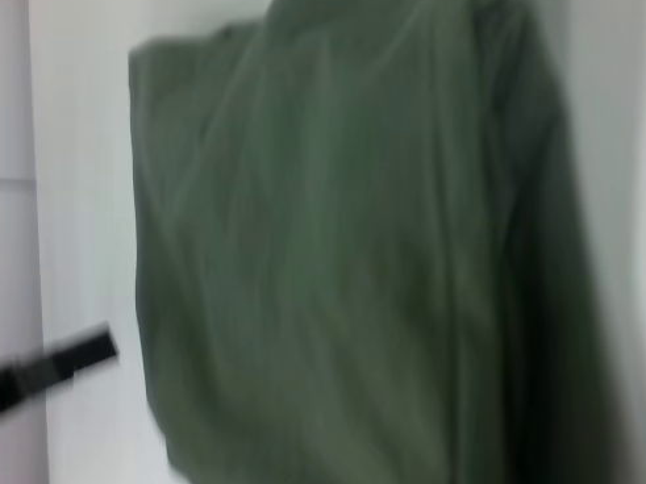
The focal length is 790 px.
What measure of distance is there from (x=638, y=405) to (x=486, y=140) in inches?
3.26

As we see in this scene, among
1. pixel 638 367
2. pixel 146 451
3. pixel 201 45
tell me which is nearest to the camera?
pixel 638 367

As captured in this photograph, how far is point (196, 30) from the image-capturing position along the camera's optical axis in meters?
0.442

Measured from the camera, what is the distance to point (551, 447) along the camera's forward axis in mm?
232

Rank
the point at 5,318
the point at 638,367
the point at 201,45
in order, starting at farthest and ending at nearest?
the point at 5,318, the point at 201,45, the point at 638,367

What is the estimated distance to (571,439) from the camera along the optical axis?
0.744ft

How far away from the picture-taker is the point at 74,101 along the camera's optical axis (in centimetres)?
65.5

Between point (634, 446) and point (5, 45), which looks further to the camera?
point (5, 45)

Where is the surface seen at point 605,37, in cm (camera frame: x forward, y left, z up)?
(21.1, -7.3, 5.3)

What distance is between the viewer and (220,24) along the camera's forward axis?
41.6cm

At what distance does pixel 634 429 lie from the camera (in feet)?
0.691

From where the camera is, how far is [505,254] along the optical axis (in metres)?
0.235

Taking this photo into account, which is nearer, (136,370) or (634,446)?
(634,446)

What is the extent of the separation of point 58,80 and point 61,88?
0.040ft

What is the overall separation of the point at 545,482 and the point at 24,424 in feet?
2.182

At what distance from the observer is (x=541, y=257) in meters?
0.230

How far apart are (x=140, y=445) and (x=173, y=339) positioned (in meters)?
0.187

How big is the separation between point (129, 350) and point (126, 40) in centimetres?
21.3

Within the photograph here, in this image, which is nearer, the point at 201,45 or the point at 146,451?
the point at 201,45

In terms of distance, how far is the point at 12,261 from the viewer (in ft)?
2.569

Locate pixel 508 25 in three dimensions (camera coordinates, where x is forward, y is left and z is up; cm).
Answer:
(23.2, -5.3, 6.2)

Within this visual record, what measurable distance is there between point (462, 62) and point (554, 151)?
36 mm

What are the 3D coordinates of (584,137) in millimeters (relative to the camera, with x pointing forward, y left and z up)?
(217, -70, 28)
